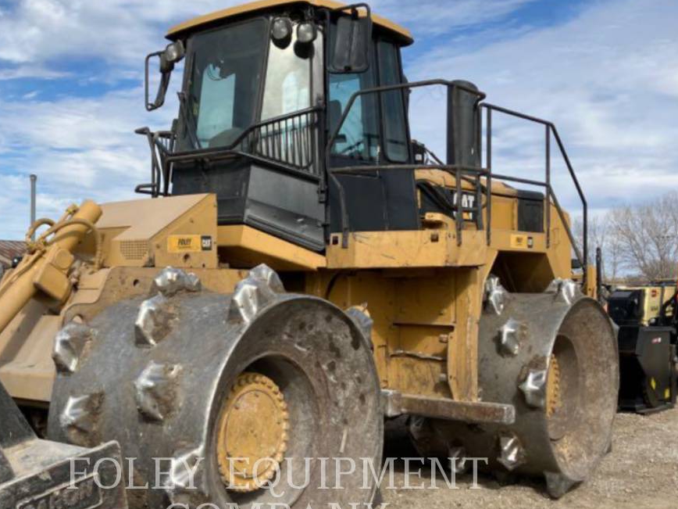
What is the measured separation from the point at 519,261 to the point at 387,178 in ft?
4.51

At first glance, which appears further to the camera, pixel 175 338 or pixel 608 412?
pixel 608 412

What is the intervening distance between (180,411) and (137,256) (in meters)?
1.23

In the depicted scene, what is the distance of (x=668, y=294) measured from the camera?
20.4 m

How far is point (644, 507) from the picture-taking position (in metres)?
5.81

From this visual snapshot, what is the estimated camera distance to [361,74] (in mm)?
5927

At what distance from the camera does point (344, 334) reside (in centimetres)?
429

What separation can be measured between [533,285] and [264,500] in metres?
3.54

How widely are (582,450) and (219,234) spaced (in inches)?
122

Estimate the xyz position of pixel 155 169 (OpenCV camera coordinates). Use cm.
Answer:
(-120, -56, 585)

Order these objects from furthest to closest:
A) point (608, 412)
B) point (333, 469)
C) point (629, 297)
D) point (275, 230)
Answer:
point (629, 297) → point (608, 412) → point (275, 230) → point (333, 469)

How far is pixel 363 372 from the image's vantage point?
14.6 ft

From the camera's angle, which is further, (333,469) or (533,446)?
(533,446)

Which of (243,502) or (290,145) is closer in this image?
(243,502)

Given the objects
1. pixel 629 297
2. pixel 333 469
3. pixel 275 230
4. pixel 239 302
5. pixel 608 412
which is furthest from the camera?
pixel 629 297

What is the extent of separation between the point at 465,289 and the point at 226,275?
67.1 inches

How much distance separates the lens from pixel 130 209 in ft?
15.7

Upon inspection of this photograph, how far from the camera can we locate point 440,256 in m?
5.26

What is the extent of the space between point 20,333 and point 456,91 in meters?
3.49

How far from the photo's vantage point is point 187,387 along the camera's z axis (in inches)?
131

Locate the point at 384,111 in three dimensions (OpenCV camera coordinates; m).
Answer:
(0.30, -0.96, 6.14)

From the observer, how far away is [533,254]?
6.68 metres

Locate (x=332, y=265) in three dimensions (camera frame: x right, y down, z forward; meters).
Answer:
(-0.04, 0.06, 5.34)
